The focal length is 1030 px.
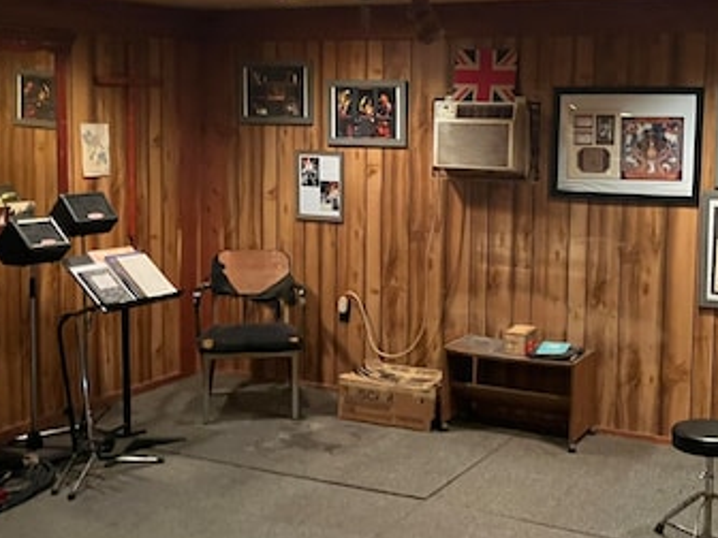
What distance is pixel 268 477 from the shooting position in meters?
4.66

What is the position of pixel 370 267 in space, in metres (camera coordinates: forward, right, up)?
(5.75, 0.07, 0.01)

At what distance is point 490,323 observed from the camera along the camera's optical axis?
5.40m

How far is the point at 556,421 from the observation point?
202 inches

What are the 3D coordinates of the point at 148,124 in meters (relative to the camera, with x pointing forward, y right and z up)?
(5.89, -1.16, 0.81)

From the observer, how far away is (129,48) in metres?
5.70

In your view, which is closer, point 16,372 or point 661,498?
point 661,498

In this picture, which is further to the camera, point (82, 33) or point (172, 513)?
point (82, 33)

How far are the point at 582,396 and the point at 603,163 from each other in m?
1.15

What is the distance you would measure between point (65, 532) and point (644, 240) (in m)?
2.84

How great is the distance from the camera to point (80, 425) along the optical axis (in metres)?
5.39

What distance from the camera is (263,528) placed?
4.10m

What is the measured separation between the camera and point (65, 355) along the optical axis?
18.0 ft

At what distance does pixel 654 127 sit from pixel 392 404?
1926 mm

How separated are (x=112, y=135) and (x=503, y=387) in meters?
2.48

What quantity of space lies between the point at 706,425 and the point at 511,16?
2367mm

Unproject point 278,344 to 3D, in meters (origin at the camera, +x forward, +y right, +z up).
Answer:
(5.33, -0.40, -0.38)

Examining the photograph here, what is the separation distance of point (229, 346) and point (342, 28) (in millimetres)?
1808

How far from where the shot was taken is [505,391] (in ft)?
16.9

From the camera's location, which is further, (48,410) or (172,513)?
(48,410)

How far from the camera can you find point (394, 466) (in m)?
4.75
